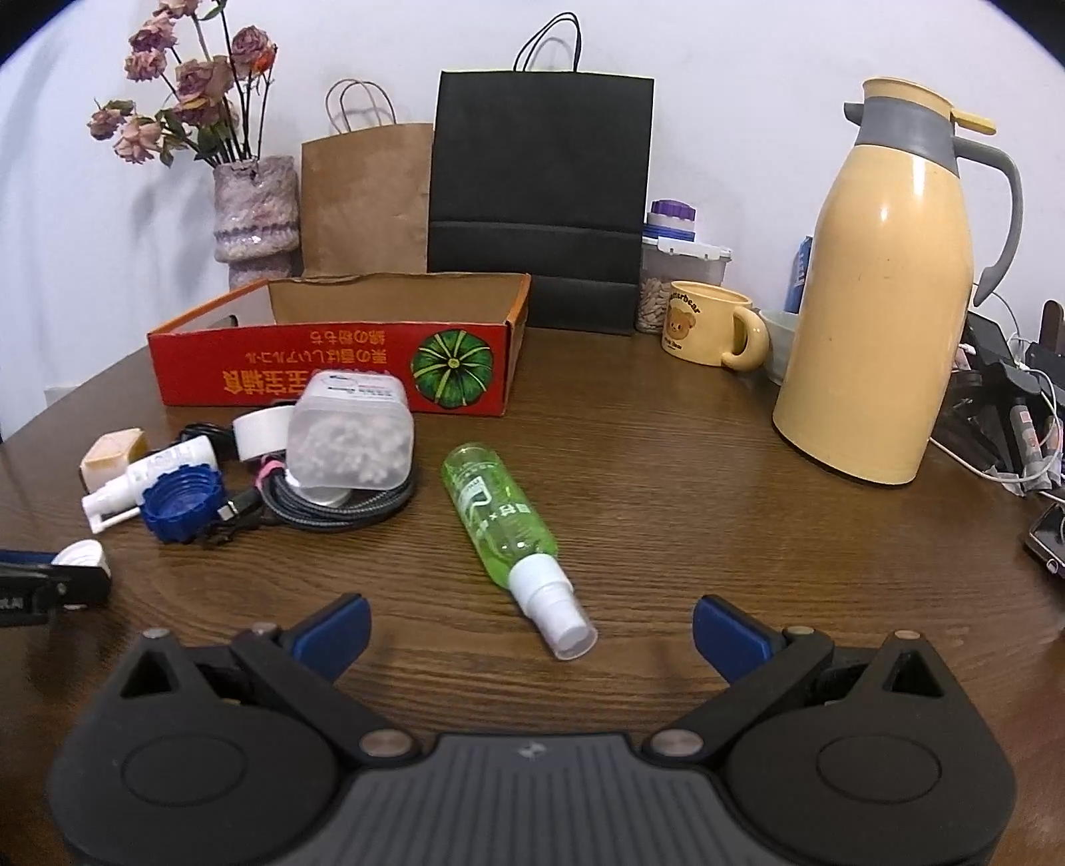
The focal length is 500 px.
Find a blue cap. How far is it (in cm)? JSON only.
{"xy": [186, 497], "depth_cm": 22.9}
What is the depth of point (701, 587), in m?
0.22
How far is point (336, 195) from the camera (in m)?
0.56
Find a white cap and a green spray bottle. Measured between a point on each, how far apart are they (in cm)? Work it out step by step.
White cap: at (541, 587), depth ≈ 18.6 cm
Green spray bottle: at (516, 548), depth ≈ 19.9 cm
Gap in the image plane ≈ 1.7 cm
Depth gap = 19.9 - 18.6 = 1.3 cm
Total distance = √(gap in the image plane² + depth gap²) = √(1.7² + 1.3²) = 2.1 cm
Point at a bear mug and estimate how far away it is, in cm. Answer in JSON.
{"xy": [711, 323], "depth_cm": 47.8}
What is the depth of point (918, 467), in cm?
34.5
